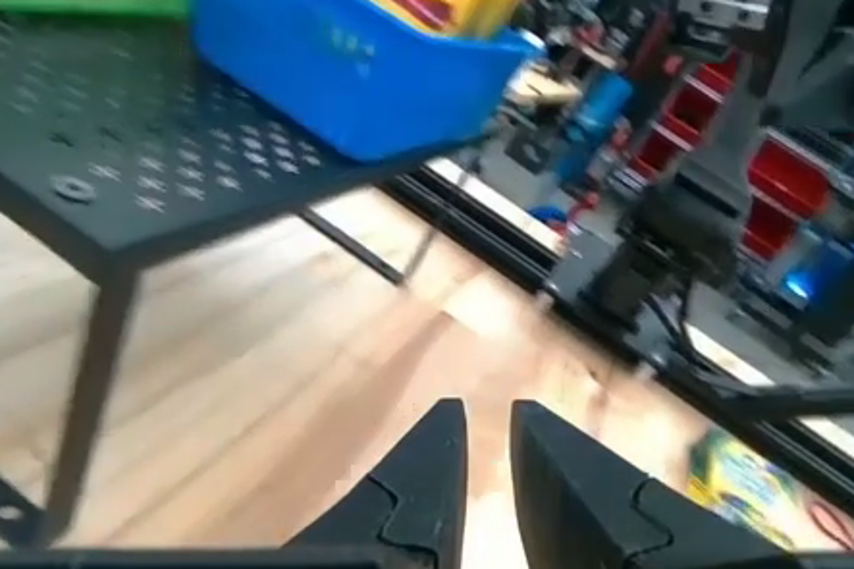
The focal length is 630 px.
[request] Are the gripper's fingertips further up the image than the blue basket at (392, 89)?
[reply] no
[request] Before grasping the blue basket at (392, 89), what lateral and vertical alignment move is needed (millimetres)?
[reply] 25 millimeters to the left, 58 millimeters up
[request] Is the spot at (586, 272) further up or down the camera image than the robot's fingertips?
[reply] up
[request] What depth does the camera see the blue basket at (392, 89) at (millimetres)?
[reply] 225 millimeters
